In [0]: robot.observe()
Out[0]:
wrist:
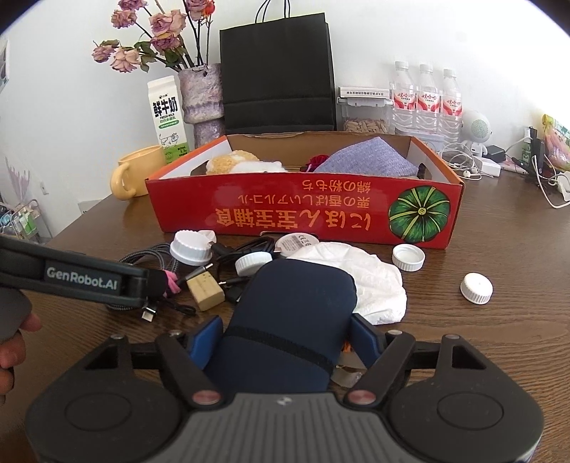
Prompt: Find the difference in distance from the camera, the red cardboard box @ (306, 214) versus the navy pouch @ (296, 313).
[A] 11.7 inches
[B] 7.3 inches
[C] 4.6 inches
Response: [C]

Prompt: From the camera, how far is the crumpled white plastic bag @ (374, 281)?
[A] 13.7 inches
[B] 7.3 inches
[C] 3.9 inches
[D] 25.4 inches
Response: [B]

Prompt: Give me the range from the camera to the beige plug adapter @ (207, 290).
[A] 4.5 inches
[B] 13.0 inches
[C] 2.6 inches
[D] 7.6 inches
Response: [D]

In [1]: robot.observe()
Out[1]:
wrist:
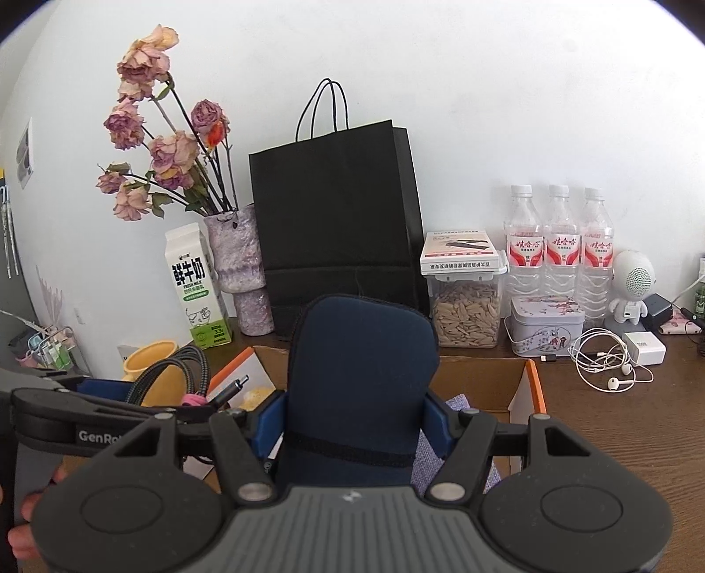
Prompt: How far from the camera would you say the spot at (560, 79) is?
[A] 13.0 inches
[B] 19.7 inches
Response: [A]

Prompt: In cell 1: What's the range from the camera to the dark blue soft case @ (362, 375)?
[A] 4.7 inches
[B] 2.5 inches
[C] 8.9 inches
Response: [A]

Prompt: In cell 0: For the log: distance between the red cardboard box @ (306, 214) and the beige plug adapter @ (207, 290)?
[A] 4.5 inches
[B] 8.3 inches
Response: [A]

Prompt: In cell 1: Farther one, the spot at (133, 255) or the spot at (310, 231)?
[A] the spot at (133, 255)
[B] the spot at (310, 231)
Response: [A]

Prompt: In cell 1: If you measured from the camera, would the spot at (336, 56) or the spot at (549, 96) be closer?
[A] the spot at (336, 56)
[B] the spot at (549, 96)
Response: [B]

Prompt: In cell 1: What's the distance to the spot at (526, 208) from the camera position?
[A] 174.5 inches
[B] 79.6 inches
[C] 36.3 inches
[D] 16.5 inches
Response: [D]

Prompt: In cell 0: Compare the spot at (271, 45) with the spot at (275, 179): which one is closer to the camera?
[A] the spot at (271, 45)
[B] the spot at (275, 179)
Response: [B]

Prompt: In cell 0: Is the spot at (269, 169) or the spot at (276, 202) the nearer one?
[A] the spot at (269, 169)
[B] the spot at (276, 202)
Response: [B]

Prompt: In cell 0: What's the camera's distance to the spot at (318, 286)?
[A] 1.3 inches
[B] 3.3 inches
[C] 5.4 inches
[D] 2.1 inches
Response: [C]

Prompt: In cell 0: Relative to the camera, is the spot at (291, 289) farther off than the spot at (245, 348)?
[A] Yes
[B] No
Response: [A]

